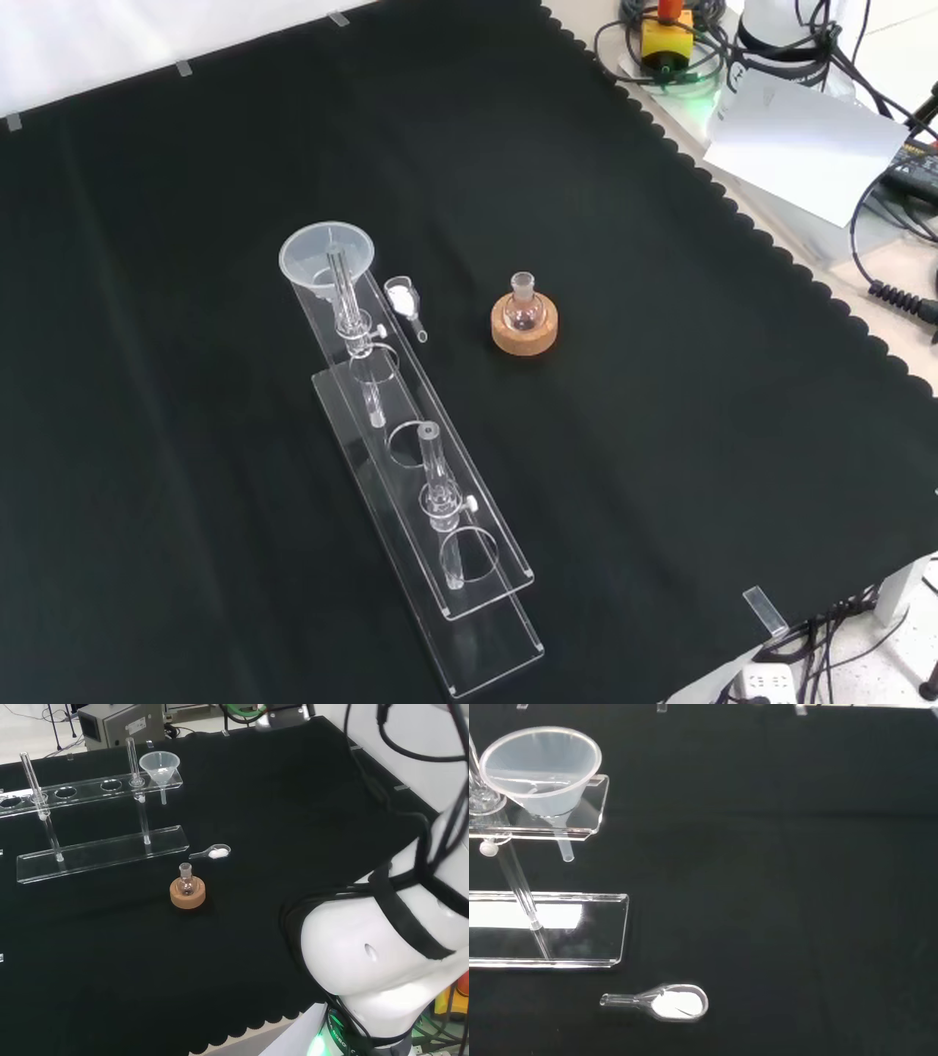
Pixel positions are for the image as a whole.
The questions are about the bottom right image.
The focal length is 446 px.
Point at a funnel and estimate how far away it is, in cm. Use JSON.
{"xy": [540, 768], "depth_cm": 38.0}
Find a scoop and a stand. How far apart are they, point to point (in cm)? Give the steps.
Scoop: at (661, 1002), depth ≈ 44.8 cm
Stand: at (549, 928), depth ≈ 51.1 cm
Gap across the image ≈ 14.9 cm
Depth gap = 51.1 - 44.8 = 6.3 cm
Total distance = √(gap across the image² + depth gap²) = √(14.9² + 6.3²) = 16.2 cm
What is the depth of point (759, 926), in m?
0.53
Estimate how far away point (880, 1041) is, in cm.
44.1
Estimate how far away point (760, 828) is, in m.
0.64
